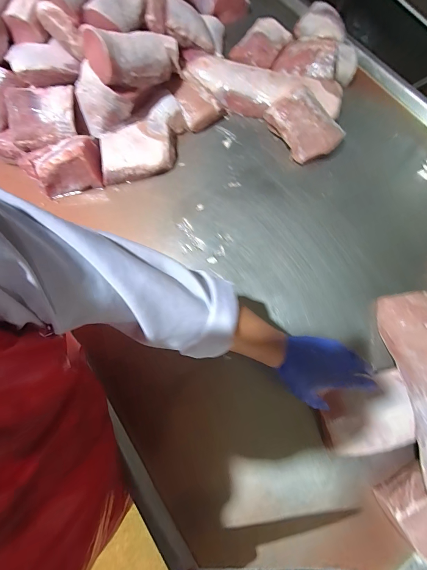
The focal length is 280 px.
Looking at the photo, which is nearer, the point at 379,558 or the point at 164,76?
the point at 379,558

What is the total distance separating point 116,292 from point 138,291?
0.072ft

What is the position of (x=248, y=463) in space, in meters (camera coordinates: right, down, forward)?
(0.068, 0.338, 0.547)

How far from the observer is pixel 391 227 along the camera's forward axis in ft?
2.24

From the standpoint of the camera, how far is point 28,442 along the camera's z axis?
236 mm

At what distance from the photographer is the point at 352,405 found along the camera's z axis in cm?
51.4

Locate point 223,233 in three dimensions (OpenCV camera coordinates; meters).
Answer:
(0.024, -0.127, 0.675)

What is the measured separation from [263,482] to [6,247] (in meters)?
0.57

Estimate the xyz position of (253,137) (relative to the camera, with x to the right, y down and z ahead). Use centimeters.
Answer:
(11.2, -40.9, 75.7)

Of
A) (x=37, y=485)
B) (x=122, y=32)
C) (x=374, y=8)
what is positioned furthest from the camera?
(x=374, y=8)

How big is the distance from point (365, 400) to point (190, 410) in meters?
0.34

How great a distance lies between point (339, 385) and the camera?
1.432 feet

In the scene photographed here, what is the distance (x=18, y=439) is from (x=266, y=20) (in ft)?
3.49

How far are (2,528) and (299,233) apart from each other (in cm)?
69.0

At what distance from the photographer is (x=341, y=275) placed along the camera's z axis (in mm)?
694

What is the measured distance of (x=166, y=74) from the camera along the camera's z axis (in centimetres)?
69.3

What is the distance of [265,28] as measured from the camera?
775 mm

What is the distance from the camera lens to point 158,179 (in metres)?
0.73

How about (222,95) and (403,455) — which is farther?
(222,95)

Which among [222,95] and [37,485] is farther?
[222,95]

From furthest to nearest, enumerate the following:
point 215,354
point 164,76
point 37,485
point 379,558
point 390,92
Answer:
point 390,92 > point 164,76 > point 379,558 > point 215,354 > point 37,485

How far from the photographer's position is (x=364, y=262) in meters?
0.69

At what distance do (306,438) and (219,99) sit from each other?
85.0 cm
